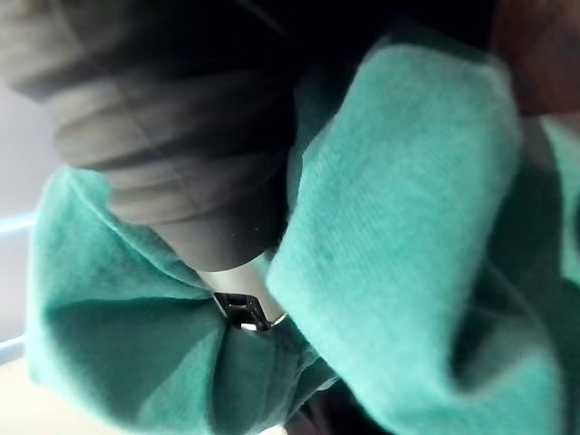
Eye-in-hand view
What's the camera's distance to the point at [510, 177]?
1.5 inches.
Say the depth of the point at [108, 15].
1.3 inches.
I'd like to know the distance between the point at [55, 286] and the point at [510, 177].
3.7 inches.
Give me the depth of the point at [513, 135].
1.4 inches.
